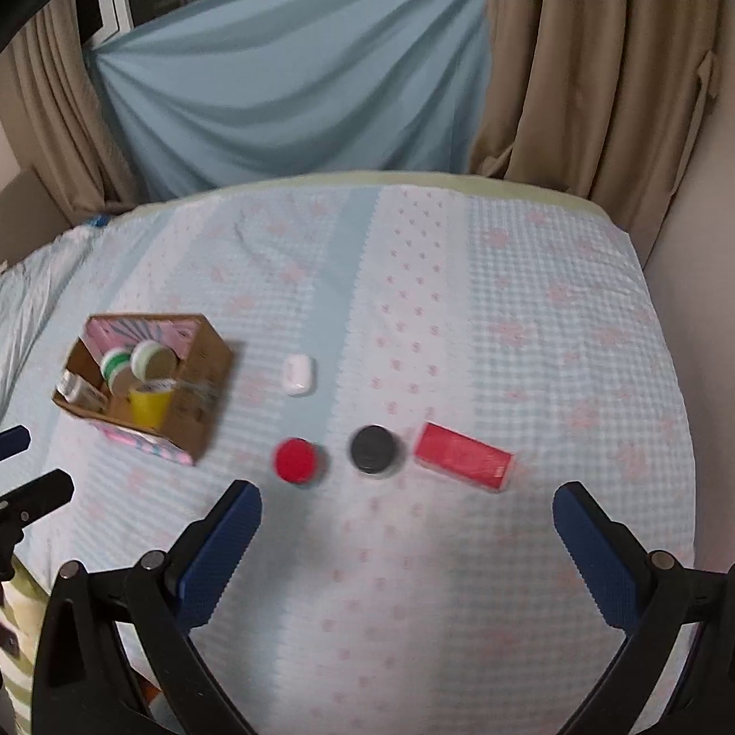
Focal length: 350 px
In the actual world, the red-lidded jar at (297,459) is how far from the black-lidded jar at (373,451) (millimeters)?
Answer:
~83 mm
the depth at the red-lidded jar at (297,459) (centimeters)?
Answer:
~35.3 cm
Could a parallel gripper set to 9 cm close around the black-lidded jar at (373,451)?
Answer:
yep
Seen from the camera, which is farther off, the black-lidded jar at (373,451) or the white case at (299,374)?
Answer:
the white case
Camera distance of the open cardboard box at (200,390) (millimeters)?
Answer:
~378 mm
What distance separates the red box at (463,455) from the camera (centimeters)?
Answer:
~34.3 cm
